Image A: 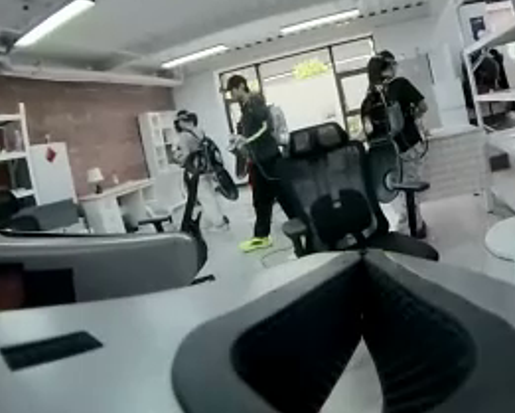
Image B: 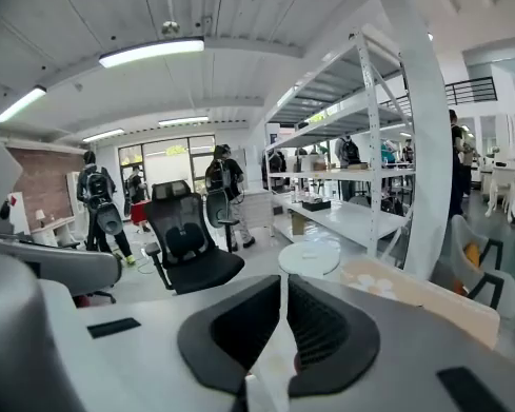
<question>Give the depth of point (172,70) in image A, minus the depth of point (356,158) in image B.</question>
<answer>2.43 metres</answer>
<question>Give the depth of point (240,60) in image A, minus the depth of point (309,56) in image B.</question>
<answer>3.12 metres</answer>
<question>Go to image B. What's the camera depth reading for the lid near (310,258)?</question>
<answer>0.30 metres</answer>
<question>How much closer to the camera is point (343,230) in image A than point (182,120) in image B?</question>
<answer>1.75 metres</answer>
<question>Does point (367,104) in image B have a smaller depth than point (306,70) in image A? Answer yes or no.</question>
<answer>yes</answer>
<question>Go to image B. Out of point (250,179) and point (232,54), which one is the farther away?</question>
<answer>point (250,179)</answer>
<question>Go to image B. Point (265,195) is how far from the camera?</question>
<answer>2.33 metres</answer>
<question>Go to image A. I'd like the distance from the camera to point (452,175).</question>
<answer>2.04 metres</answer>
